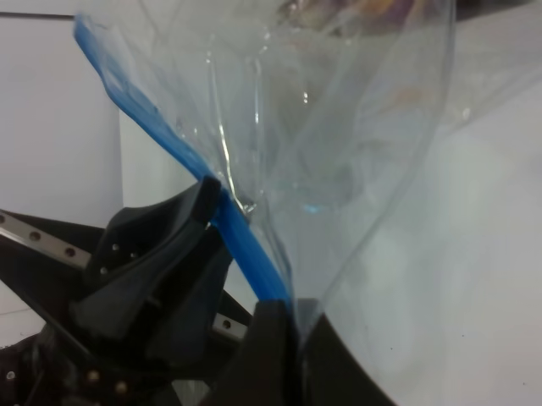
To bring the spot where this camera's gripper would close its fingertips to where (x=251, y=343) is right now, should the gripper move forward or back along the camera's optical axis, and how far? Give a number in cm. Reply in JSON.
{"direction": "back", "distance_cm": 2.5}

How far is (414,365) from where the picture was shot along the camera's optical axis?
0.864 ft

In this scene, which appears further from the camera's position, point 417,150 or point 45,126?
point 45,126

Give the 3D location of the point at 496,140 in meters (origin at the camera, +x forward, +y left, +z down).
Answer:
(0.210, -0.093, -0.027)

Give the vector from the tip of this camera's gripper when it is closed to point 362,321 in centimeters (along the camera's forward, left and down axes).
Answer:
(17.5, -4.9, 3.6)

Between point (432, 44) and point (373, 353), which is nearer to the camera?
point (432, 44)

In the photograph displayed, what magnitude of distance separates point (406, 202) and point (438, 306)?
0.171 ft

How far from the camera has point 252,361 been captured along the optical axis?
0.292ft

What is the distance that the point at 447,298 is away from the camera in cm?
24.0

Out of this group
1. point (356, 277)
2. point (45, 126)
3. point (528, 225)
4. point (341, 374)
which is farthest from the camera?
point (45, 126)

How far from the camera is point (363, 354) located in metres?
0.298

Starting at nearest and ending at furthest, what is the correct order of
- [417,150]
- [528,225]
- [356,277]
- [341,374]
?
[341,374] < [528,225] < [417,150] < [356,277]

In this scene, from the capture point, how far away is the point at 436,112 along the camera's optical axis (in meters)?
0.230

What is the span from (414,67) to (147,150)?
43.7 centimetres

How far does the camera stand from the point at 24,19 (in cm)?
61.9

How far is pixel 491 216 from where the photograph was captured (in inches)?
8.47

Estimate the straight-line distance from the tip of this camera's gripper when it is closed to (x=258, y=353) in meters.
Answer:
0.030

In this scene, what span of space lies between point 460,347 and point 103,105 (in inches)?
23.99

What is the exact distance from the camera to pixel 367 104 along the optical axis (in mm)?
259

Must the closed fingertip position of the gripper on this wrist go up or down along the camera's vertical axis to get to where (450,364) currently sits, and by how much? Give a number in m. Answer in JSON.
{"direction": "down", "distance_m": 0.044}

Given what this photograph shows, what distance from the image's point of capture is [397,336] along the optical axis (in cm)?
27.2

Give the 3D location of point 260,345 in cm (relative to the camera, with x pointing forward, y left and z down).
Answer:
(9.4, 0.2, 2.6)

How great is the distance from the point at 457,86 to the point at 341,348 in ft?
0.534

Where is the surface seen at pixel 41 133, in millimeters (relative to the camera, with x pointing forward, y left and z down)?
(693, 307, -98)

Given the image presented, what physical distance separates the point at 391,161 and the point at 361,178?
0.021 m

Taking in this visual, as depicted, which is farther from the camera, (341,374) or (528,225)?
(528,225)

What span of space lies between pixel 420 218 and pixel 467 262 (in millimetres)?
31
